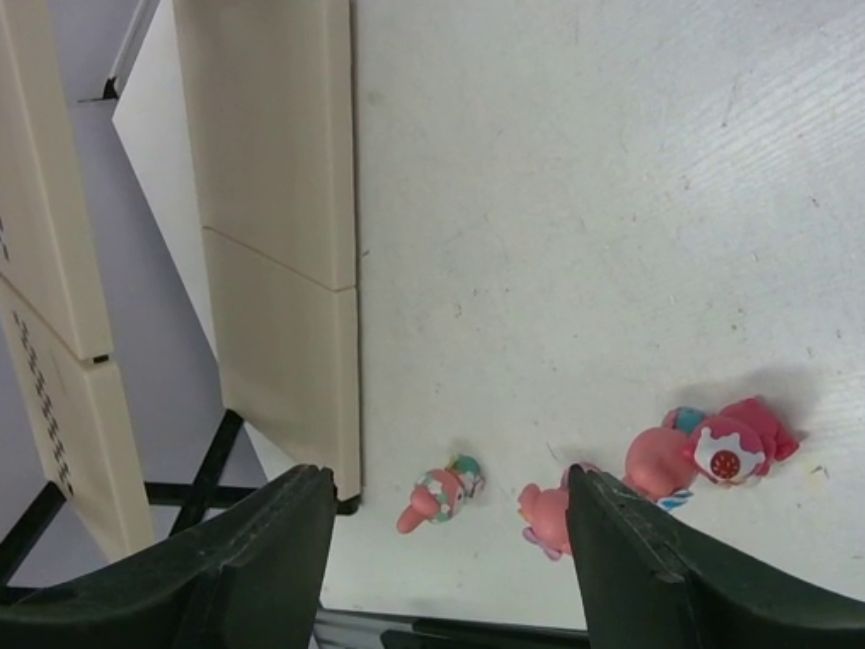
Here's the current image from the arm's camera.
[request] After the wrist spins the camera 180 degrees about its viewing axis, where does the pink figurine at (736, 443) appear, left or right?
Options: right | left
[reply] left
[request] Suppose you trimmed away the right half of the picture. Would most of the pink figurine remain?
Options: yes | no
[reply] no
